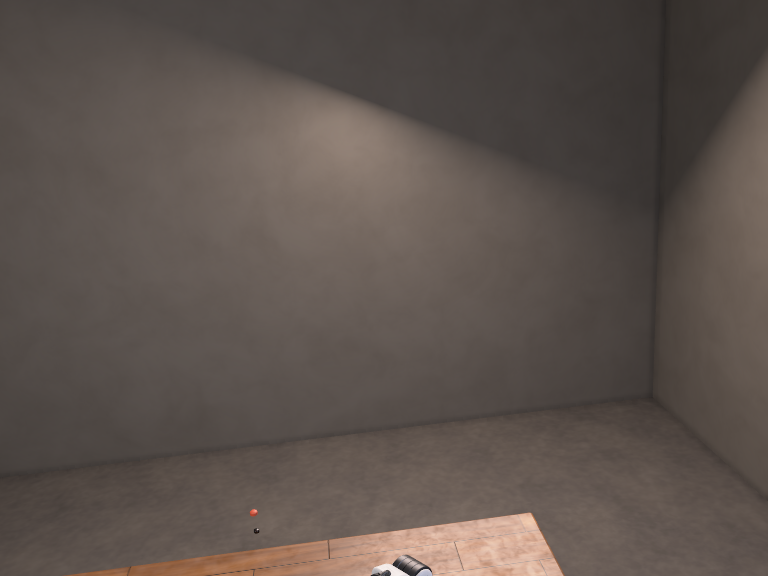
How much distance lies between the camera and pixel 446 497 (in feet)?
11.45

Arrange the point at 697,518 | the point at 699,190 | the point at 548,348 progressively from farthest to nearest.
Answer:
the point at 548,348
the point at 699,190
the point at 697,518

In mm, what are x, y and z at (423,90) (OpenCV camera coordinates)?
(207, -1036, 3676)

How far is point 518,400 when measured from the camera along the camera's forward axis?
4246 millimetres

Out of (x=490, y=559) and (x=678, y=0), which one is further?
(x=678, y=0)

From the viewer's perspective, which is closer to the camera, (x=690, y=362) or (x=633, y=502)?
(x=633, y=502)

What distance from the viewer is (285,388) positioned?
4062mm

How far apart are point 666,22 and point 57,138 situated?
321.3cm

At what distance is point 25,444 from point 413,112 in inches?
112.77

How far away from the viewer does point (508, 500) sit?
342.4 cm

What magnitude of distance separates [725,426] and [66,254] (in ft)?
11.57

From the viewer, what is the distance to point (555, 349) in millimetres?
4177

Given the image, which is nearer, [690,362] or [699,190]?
[699,190]

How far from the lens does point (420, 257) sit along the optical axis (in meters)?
3.93

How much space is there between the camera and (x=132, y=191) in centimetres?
366.1

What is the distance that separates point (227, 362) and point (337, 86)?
1.64m

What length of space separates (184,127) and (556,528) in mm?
2669

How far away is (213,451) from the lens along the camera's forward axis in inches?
162.31

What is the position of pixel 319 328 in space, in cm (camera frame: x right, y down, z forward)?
(-36.6, 23.0, 398.2)

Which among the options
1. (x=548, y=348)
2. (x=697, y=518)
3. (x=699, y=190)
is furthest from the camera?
(x=548, y=348)

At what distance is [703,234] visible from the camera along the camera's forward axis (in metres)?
3.56

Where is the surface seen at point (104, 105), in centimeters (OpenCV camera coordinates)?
(-140.8, -91.9, 353.0)

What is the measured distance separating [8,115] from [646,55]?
130.26 inches
